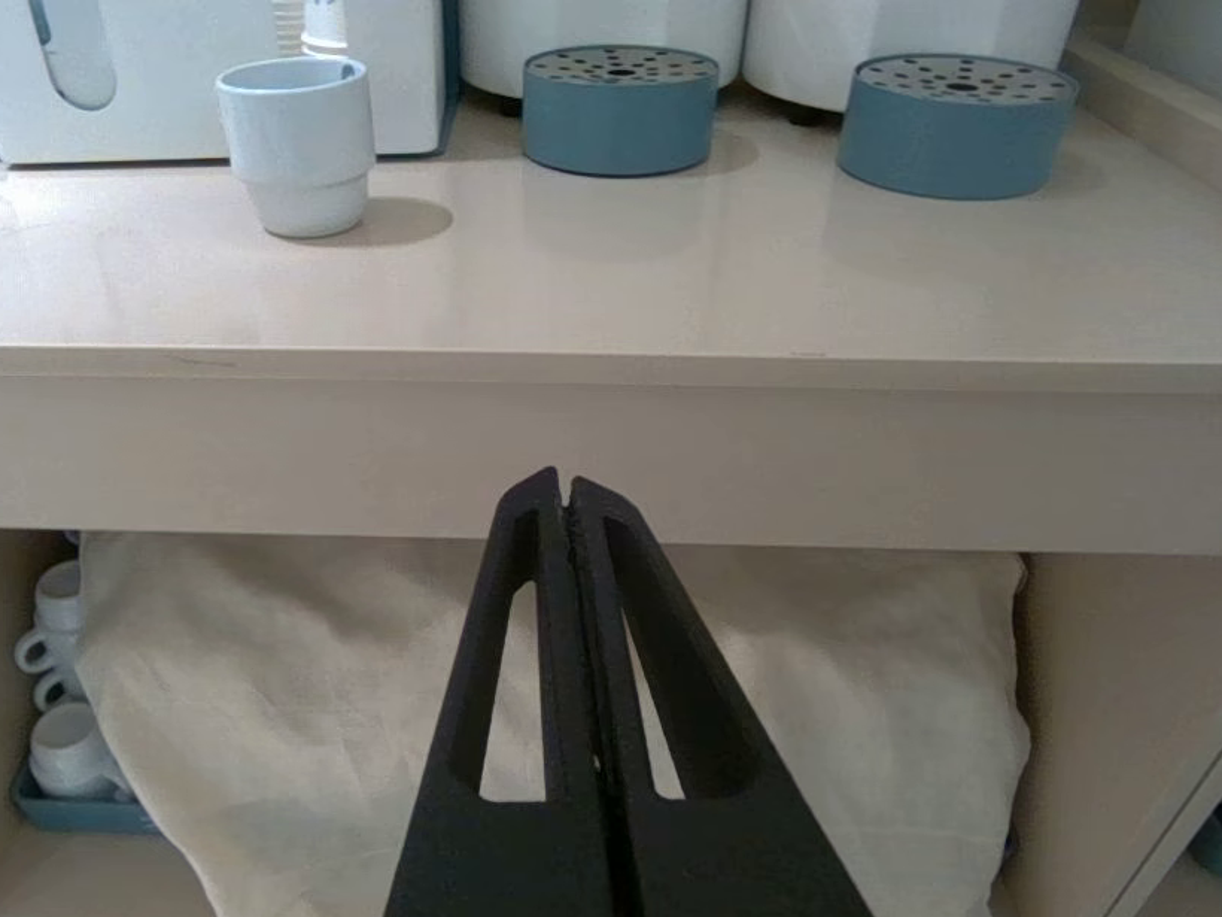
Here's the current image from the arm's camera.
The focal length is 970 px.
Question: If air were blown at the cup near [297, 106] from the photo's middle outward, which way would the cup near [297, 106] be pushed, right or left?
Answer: left

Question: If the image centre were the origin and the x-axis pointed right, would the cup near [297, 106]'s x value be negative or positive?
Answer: negative

